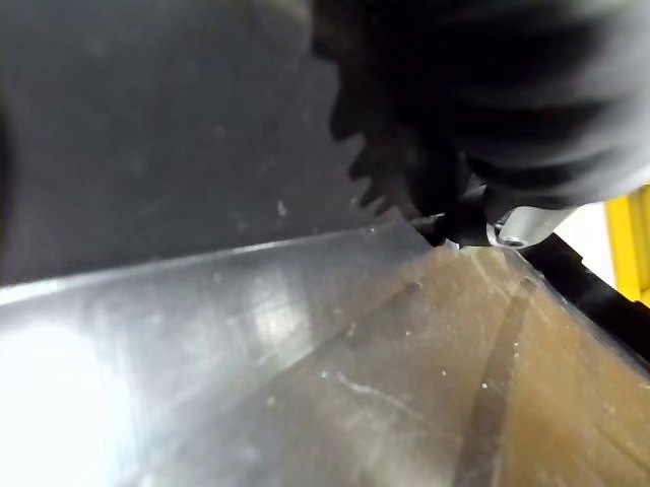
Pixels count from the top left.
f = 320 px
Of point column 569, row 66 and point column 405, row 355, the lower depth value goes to point column 569, row 66.
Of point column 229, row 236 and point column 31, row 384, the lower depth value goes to point column 31, row 384.
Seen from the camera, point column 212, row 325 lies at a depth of 5.5 centimetres.
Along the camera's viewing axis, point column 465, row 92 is 6.8 centimetres out.
